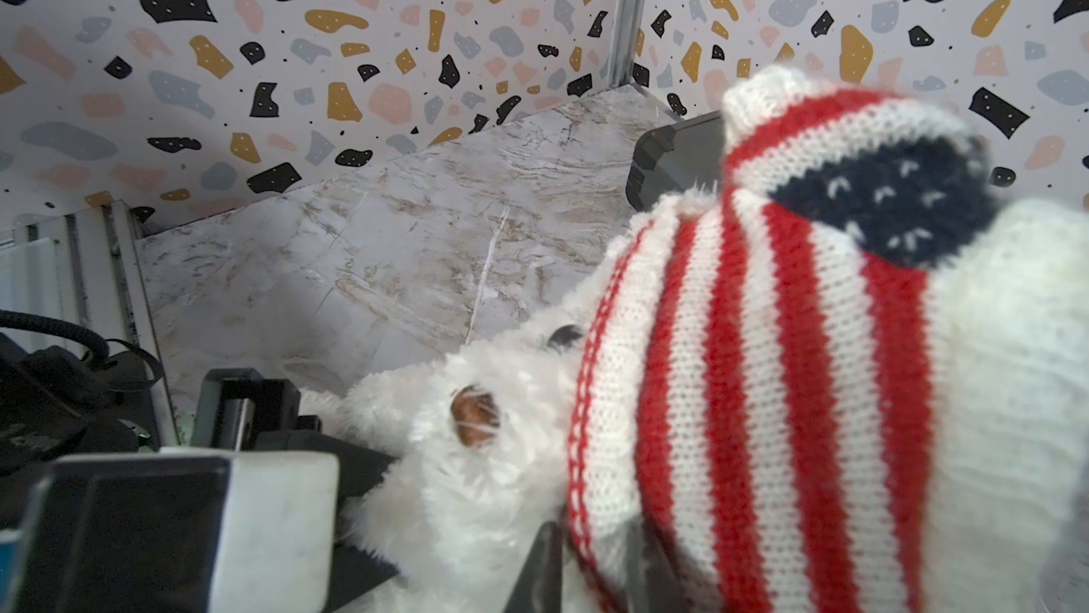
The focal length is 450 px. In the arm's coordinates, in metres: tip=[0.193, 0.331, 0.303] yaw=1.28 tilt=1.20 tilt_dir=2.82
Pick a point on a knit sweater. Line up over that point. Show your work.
Knit sweater: pixel (852, 333)
Where the gripper would land: (589, 543)
Offset right in the image: about 0.045 m
Offset up in the image: about 0.023 m
Image right, in the arm's axes = (cos(yaw), sin(yaw)) = (cos(1.28), sin(1.28)) = (0.287, 0.958)
Image up, in the arm's axes = (-sin(yaw), cos(yaw)) = (-0.958, 0.287)
Move = offset right * image right + offset up * image up = 0.045 * (0.287, 0.958) + 0.023 * (-0.958, 0.287) = (-0.009, 0.050) m
Goal = tip + move = (0.193, 0.331) + (-0.009, 0.050) = (0.184, 0.381) m
Distance to move = sqrt((-0.009)^2 + 0.050^2) = 0.051 m
Lined up already (within 0.02 m)? 0.051 >= 0.02, so no
